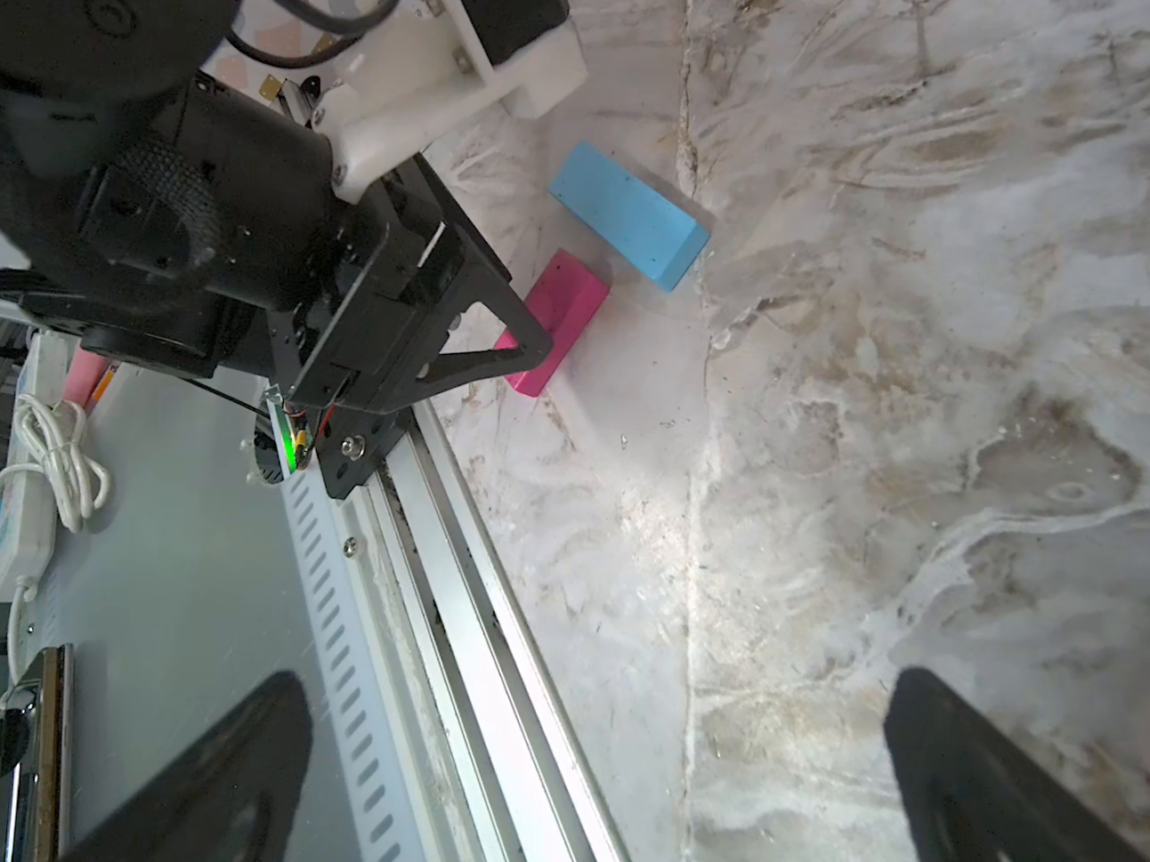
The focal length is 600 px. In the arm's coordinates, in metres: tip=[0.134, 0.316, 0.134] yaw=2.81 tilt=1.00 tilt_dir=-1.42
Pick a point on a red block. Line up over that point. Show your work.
Red block: pixel (563, 300)
Spot straight below the gripper: (828, 662)
Gap right in the image: about -0.091 m
Gap up in the image: about 0.133 m
Image right, in the arm's axes = (cos(yaw), sin(yaw)) = (cos(2.81), sin(2.81)) = (-0.946, 0.326)
Image up, in the arm's axes = (-sin(yaw), cos(yaw)) = (-0.326, -0.946)
Move = gap right * image right + gap up * image up = -0.091 * (-0.946, 0.326) + 0.133 * (-0.326, -0.946) = (0.043, -0.155) m
Goal = tip + move = (0.134, 0.316) + (0.043, -0.155) = (0.177, 0.161) m
Distance to move = sqrt(0.043^2 + (-0.155)^2) = 0.161 m
Lined up to begin with (within 0.02 m)? 0.161 >= 0.02, so no
